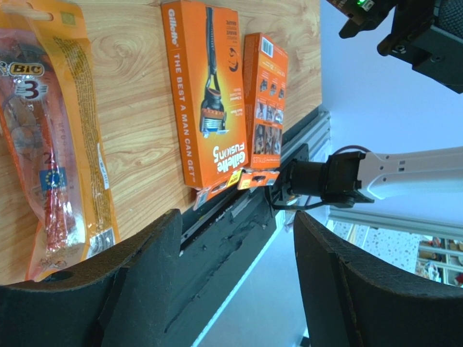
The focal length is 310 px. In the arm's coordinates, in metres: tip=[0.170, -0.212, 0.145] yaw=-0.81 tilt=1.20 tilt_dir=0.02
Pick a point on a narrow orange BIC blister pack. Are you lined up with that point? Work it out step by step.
Narrow orange BIC blister pack: pixel (29, 39)
Going straight down, the gripper lands at: (92, 193)
Offset right in the image: about -0.024 m
Offset up in the image: about 0.093 m
Image right, in the arm's axes = (cos(yaw), sin(yaw)) = (cos(-0.81), sin(-0.81)) = (0.689, -0.724)
Image up, in the arm's axes = (-sin(yaw), cos(yaw)) = (0.724, 0.689)
Move = offset right * image right + offset up * image up = -0.024 * (0.689, -0.724) + 0.093 * (0.724, 0.689) = (0.051, 0.081) m
New position = tip + move = (0.170, -0.212) + (0.051, 0.081) = (0.221, -0.131) m
Distance to move = sqrt(0.051^2 + 0.081^2) = 0.096 m
Lined up (within 0.02 m)? 0.096 >= 0.02, so no
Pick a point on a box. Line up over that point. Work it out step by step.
Box: pixel (201, 25)
Going straight down, the gripper lands at: (92, 193)
Offset right in the image: about 0.122 m
Offset up in the image: about 0.143 m
Image right, in the arm's axes = (cos(yaw), sin(yaw)) = (cos(-0.81), sin(-0.81)) = (0.689, -0.724)
Image up, in the arm's axes = (-sin(yaw), cos(yaw)) = (0.724, 0.689)
Move = offset right * image right + offset up * image up = 0.122 * (0.689, -0.724) + 0.143 * (0.724, 0.689) = (0.188, 0.010) m
New position = tip + move = (0.170, -0.212) + (0.188, 0.010) = (0.358, -0.202) m
Distance to move = sqrt(0.188^2 + 0.010^2) = 0.188 m
Already lined up (within 0.02 m)? 0.188 >= 0.02, so no
